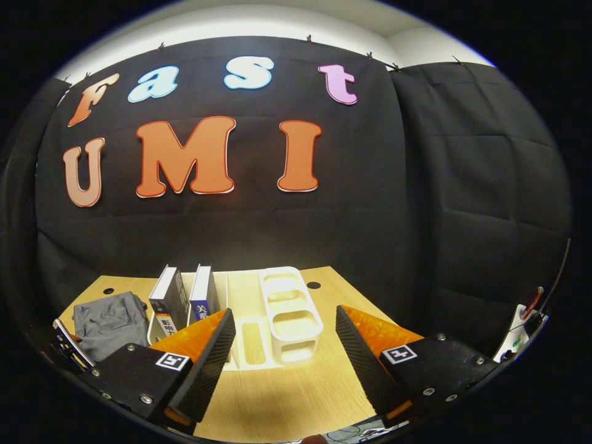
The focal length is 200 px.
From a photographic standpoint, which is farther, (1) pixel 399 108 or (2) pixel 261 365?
(1) pixel 399 108

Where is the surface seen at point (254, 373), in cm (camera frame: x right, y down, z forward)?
(-7.8, 36.7, 29.5)

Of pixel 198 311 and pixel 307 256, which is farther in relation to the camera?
pixel 307 256

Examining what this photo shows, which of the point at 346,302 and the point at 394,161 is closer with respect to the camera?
the point at 346,302

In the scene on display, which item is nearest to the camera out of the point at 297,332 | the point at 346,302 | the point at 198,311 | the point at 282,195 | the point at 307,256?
the point at 198,311

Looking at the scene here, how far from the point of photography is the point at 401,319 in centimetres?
76.9

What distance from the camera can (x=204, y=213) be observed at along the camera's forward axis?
2.059ft

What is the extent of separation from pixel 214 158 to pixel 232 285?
0.44 meters

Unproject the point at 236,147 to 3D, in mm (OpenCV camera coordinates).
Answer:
(-187, -277, 574)

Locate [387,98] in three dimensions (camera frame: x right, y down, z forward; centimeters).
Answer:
(42.6, -62.2, 64.2)

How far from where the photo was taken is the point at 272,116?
22.32 inches

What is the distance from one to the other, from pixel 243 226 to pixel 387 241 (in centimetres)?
66.7

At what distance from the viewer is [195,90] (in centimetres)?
45.0

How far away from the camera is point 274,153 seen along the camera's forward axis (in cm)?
62.0

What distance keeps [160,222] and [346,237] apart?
0.75 metres

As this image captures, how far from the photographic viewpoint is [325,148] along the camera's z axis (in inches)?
26.12

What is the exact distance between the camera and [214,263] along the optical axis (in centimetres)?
70.6

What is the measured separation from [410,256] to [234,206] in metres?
0.76

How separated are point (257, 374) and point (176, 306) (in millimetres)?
239

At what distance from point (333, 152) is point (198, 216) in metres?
0.55

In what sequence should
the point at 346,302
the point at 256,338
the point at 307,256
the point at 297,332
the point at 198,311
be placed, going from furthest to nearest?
the point at 307,256
the point at 346,302
the point at 256,338
the point at 297,332
the point at 198,311

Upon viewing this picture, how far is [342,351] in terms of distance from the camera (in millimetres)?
365

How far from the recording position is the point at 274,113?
22.19 inches
